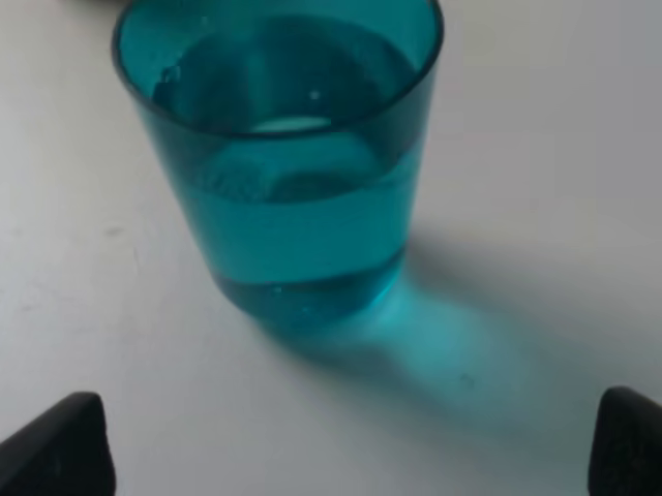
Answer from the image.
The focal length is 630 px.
Work out how far pixel <128, 213> is from the camera's viewpoint. (in m) Leave out the unit.
Answer: 0.224
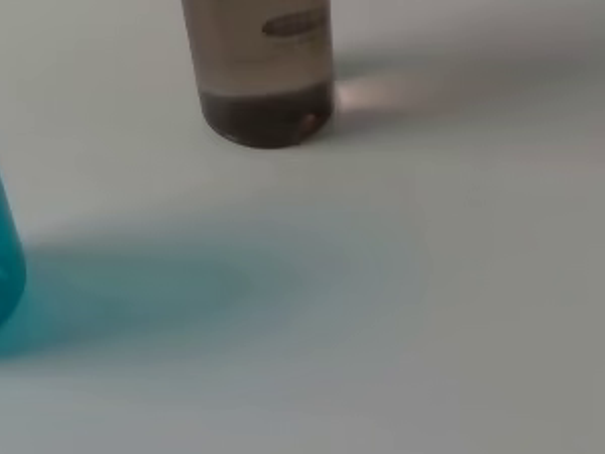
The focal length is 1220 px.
Work out how far pixel <563, 152> is from the camera's viewpoint. (in m) Leave out the unit.
Answer: 0.526
